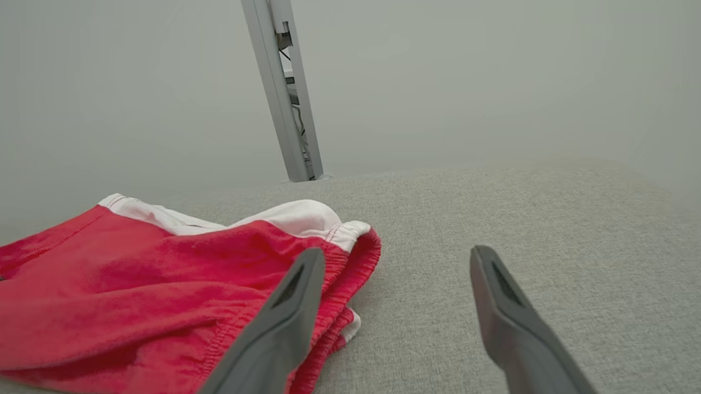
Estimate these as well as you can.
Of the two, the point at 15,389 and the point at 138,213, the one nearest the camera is the point at 15,389.
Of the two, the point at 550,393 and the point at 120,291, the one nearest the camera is the point at 550,393.
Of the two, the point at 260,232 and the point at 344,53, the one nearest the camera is the point at 260,232.
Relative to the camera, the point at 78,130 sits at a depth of 68 centimeters.
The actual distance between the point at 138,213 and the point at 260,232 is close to 18 centimeters.
